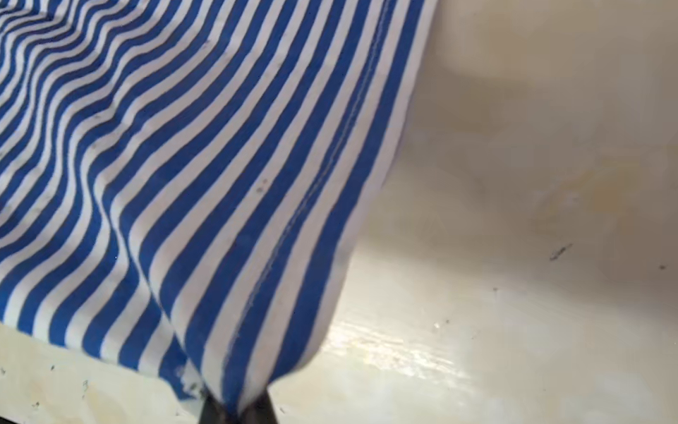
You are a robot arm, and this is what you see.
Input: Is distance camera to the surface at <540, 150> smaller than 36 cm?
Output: Yes.
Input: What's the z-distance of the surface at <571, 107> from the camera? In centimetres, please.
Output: 18.6
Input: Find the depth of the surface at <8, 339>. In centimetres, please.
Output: 21.0
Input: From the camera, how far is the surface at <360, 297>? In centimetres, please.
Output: 20.0
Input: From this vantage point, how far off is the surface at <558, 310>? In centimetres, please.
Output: 19.8
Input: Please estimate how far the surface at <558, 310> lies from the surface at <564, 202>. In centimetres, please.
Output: 3.7
